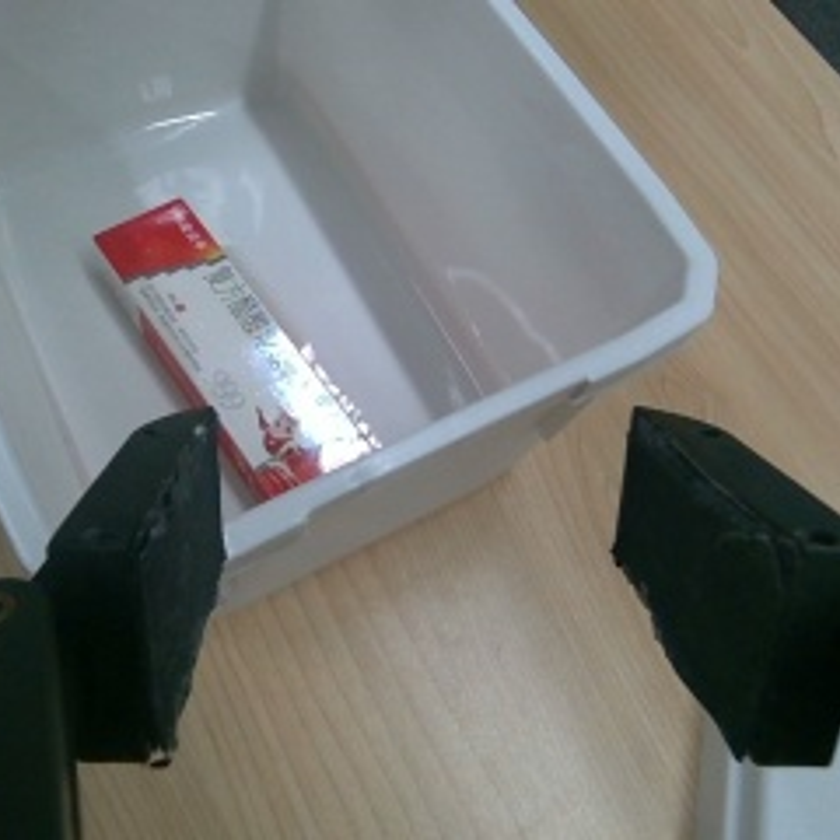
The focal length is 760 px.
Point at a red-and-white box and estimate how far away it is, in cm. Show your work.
Position in the image: (232, 344)
Edge pixels: (181, 380), (271, 320)
Apparent size = sqrt((271 - 181)^2 + (380 - 320)^2) = 108 px
Actual size ≈ 4.0 cm
Depth = focal length * actual size / apparent size = 760 * 4.0 / 108 = 28.1 cm
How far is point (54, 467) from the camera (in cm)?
27.6
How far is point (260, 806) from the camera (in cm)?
24.7
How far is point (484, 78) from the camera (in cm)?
24.4
